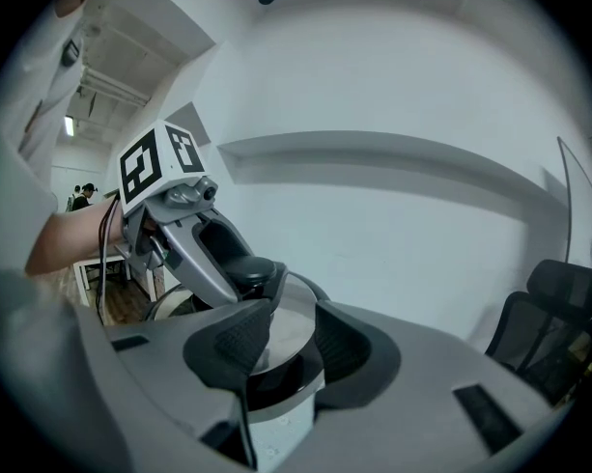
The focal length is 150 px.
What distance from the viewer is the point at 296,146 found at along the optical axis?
0.545m

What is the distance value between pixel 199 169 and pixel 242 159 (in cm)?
66.4

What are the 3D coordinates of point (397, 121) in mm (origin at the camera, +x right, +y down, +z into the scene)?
(328, -370, 333)

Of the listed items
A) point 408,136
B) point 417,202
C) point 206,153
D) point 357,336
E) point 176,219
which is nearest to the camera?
point 357,336

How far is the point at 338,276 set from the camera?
58.2 centimetres

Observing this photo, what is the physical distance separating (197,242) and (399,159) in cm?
69.8

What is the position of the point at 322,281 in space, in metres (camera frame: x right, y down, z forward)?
(0.111, 0.192, 0.603)

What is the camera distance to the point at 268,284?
0.135 m

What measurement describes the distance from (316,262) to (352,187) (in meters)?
0.340

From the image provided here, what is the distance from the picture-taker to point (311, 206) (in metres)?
0.599

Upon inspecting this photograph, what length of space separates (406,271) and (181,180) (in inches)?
27.52

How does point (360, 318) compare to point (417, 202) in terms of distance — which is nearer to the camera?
point (360, 318)

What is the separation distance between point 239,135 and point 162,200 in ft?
1.839

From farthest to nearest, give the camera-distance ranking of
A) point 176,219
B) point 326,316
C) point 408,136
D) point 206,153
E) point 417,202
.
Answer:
point 206,153
point 417,202
point 408,136
point 176,219
point 326,316

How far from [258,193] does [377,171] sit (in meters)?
0.535

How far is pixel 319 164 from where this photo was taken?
0.575 m

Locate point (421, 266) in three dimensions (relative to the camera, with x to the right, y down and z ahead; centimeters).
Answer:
(50.6, 12.8, 47.7)

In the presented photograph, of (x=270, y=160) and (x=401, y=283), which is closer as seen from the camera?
(x=401, y=283)

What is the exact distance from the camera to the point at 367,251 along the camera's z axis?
54.3 cm

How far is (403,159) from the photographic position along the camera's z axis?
469 millimetres

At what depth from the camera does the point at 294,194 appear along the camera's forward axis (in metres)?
0.617

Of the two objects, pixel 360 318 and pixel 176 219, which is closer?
pixel 360 318

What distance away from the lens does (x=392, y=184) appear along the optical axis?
495mm
